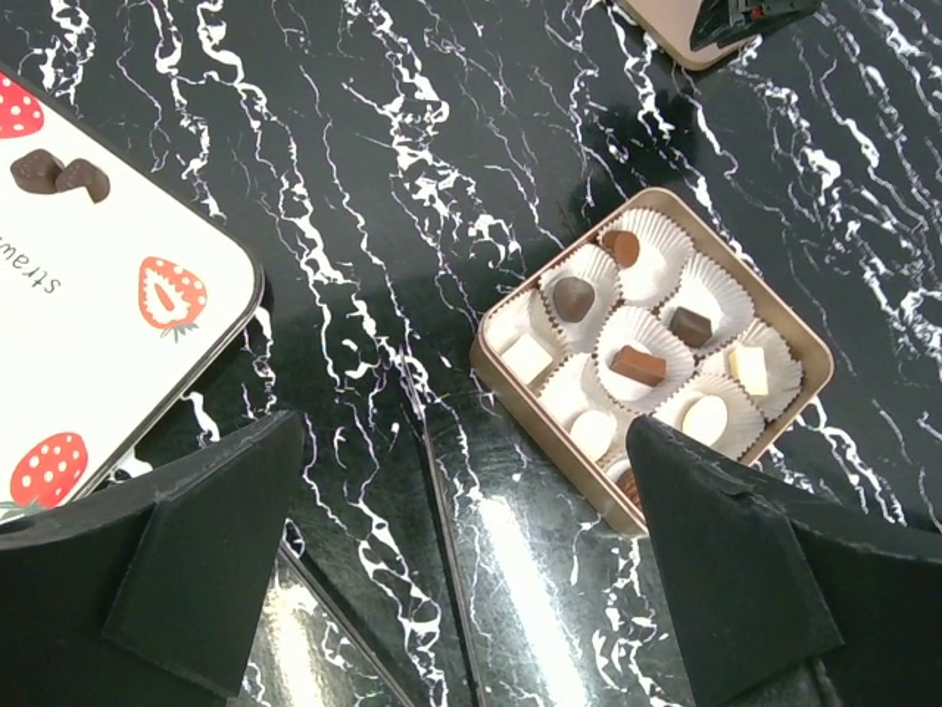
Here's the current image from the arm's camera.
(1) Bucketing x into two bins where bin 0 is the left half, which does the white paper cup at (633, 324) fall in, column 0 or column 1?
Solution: column 1
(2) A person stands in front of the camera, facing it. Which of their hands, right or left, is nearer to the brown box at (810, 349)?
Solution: left
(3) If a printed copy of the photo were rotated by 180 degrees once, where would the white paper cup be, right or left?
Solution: left
